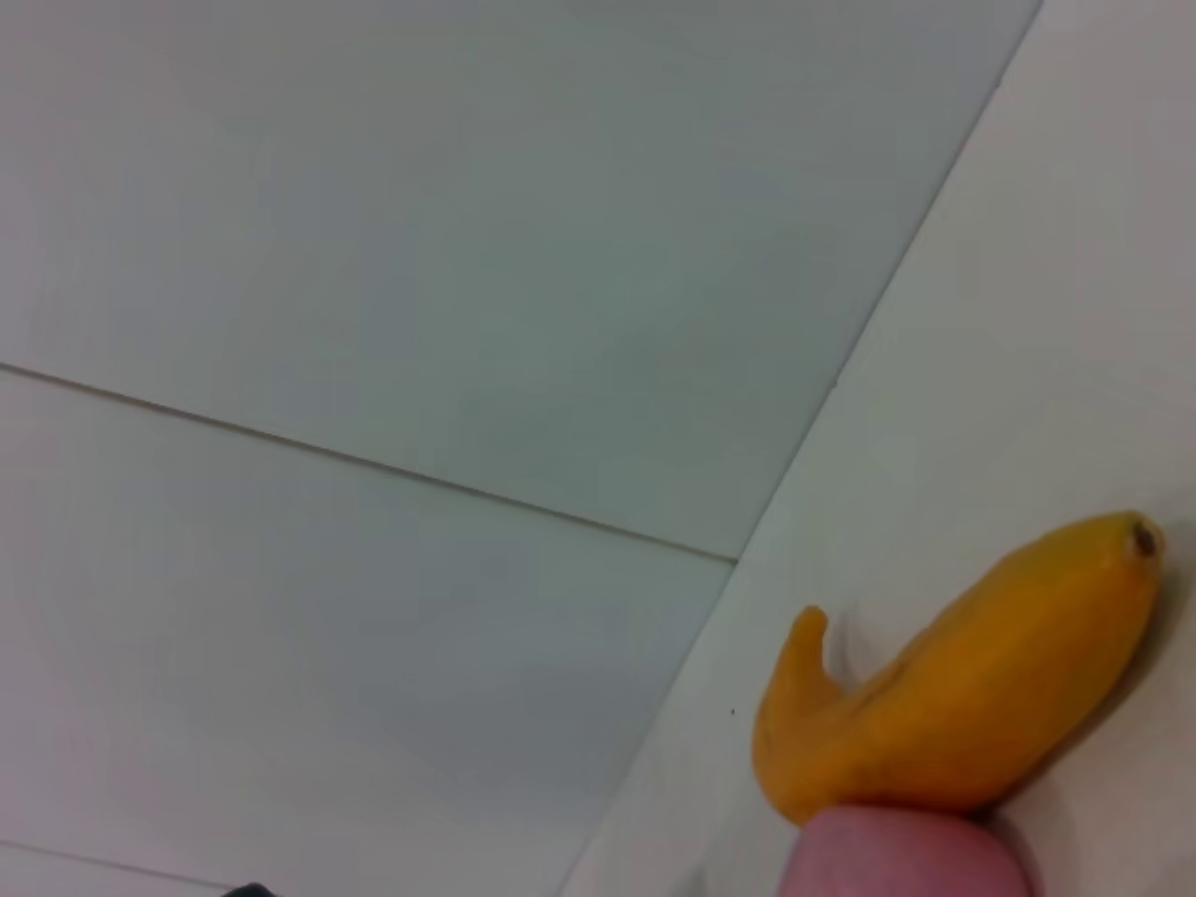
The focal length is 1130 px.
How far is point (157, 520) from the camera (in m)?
0.55
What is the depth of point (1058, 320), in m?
0.32
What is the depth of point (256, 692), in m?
0.63
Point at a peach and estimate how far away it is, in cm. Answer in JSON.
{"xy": [909, 856], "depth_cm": 26.6}
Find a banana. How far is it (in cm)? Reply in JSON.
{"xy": [972, 673], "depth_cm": 26.2}
